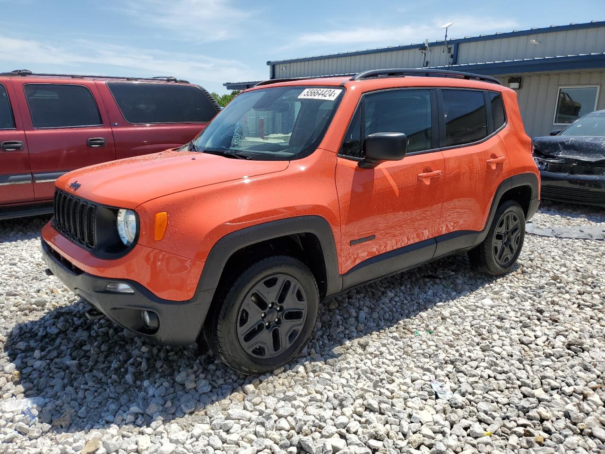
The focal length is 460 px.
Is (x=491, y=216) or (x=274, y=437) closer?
(x=274, y=437)

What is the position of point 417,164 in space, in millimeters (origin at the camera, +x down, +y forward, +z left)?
(-484, 3566, -885)

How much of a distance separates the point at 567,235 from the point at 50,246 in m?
6.38

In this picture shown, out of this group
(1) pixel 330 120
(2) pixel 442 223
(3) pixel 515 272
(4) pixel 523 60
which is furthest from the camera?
(4) pixel 523 60

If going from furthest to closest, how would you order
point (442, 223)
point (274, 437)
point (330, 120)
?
1. point (442, 223)
2. point (330, 120)
3. point (274, 437)

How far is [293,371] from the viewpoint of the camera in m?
3.08

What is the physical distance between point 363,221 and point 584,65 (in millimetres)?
10639

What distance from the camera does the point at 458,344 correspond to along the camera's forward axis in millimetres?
3463

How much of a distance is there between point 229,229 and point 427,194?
1786mm

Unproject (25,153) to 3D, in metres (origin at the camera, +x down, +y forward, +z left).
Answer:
(-0.92, 5.79, 3.48)

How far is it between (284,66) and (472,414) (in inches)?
840

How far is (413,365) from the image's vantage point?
3166mm

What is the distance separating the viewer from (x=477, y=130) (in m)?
4.20

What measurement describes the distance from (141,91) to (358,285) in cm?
499

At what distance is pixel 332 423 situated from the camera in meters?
2.59

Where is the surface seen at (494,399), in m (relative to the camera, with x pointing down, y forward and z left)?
(1.05, 2.81, -1.17)

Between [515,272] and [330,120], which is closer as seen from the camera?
[330,120]

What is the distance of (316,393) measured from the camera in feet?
9.31

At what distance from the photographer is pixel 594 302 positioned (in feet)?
13.7

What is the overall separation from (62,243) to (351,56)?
1782 centimetres

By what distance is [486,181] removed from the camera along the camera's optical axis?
416cm

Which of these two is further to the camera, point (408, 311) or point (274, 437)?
point (408, 311)

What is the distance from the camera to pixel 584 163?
7.73 metres
